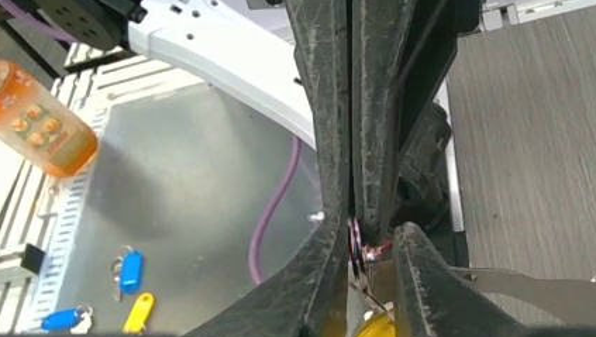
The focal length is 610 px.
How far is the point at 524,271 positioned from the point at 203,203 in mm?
366

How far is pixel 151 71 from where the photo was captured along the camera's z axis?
2.918 feet

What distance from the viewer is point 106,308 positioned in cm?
68.8

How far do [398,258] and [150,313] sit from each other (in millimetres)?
580

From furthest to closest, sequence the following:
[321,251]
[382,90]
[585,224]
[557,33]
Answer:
[557,33], [585,224], [382,90], [321,251]

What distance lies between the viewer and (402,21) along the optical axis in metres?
0.138

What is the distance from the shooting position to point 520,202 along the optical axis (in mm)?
548

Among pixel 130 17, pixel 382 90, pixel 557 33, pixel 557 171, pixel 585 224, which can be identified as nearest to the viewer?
pixel 382 90

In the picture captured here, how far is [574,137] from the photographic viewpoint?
0.558 meters

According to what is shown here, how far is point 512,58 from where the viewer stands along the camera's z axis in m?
0.642

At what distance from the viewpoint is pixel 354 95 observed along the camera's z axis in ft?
0.474

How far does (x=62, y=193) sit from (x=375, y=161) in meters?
0.746

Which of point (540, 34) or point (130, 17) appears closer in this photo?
point (130, 17)

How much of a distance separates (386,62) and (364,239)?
4.3 centimetres

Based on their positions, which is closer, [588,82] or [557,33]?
[588,82]

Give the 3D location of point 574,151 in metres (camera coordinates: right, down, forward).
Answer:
(0.263, -0.016, 0.551)

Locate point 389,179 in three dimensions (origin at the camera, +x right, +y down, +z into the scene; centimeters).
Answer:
(2.3, 0.3, 14.8)

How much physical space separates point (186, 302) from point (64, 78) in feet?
1.599

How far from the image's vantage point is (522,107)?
602 millimetres

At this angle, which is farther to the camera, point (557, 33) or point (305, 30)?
point (557, 33)

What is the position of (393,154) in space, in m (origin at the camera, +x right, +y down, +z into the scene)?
(0.024, -0.003, 0.148)

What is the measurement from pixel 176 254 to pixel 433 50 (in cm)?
55.4

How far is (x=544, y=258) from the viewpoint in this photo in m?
0.510
